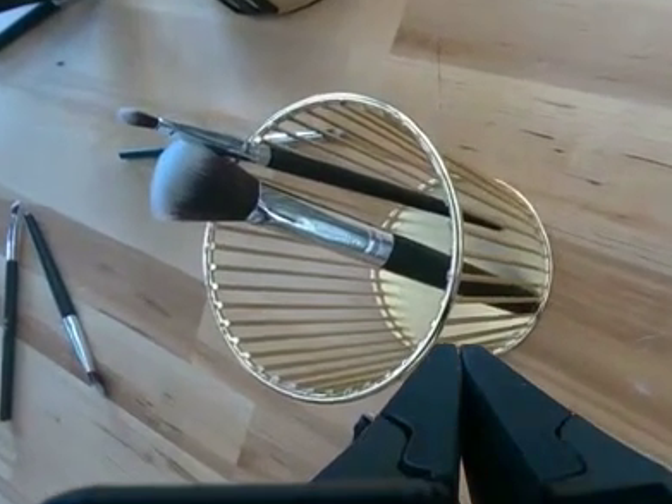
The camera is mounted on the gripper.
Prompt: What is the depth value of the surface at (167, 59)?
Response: About 33.5 cm.

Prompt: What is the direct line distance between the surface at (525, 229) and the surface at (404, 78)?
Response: About 8.8 cm.

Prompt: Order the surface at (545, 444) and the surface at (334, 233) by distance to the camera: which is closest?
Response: The surface at (545, 444).

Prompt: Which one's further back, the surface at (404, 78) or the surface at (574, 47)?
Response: The surface at (404, 78).

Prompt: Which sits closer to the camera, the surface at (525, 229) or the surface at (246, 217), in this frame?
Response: The surface at (246, 217).

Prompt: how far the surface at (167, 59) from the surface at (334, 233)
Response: About 21.7 cm.

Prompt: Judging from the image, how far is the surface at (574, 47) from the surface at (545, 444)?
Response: About 18.8 cm.

